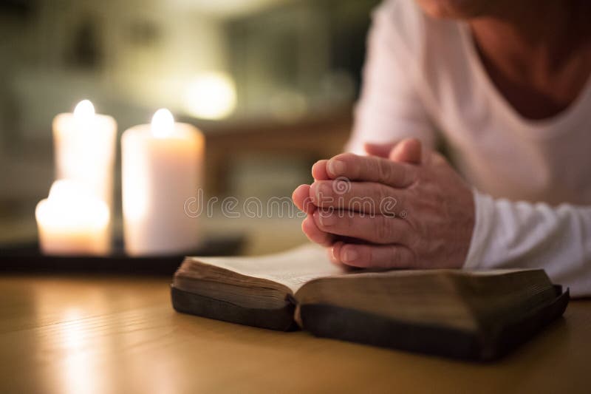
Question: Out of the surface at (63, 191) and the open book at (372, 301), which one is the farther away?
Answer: surface at (63, 191)

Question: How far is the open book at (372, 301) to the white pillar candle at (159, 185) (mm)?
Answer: 310

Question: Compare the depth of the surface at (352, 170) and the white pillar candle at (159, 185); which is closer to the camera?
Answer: surface at (352, 170)

